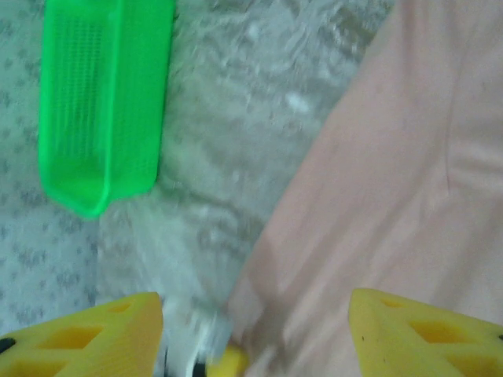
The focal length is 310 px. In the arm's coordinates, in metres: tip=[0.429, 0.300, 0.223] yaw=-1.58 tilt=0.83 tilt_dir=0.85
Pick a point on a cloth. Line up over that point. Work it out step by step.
Cloth: at (390, 207)
Spot straight below the gripper: (415, 240)
Gap right in the picture ~ -0.018 m
Gap up in the picture ~ 0.027 m
Picture right, in the arm's axes = (cos(yaw), sin(yaw)) = (cos(-1.58), sin(-1.58)) = (-0.009, -1.000)
Picture up, in the arm's axes = (-sin(yaw), cos(yaw)) = (1.000, -0.009)
Move = gap right * picture right + gap up * picture up = -0.018 * (-0.009, -1.000) + 0.027 * (1.000, -0.009) = (0.027, 0.018) m
Goal = tip + move = (0.429, 0.300) + (0.027, 0.018) = (0.456, 0.318) m
Distance to move = sqrt(0.027**2 + 0.018**2) = 0.032 m
Lined up to begin with (within 0.02 m)? 0.032 >= 0.02, so no
